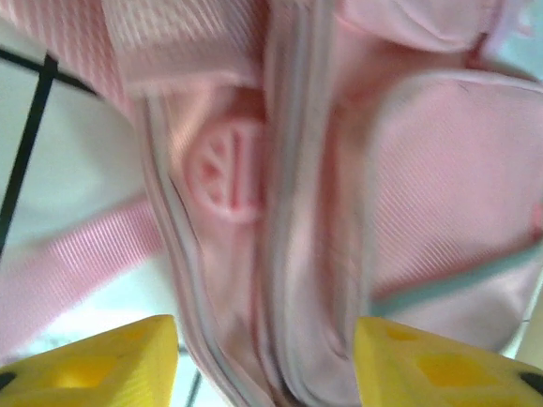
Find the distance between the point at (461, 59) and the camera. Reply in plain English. The image puts the point at (461, 59) at a depth of 178 mm.
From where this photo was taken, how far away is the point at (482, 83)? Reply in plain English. Relative to the camera, the point at (482, 83) sits at a depth of 179 mm.
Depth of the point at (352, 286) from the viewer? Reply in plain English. Measured from the camera, the point at (352, 286) is 149 mm away.
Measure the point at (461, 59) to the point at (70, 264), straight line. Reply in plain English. The distance separating the point at (461, 59) and the point at (70, 264) is roughly 194 mm.
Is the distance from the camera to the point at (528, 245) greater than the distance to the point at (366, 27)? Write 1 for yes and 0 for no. 1
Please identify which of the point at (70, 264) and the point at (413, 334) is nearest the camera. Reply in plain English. Between the point at (70, 264) and the point at (413, 334), the one that comes first in depth is the point at (413, 334).
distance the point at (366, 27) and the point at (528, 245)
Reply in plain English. The actual distance between the point at (366, 27) and the point at (528, 245) is close to 181 mm.
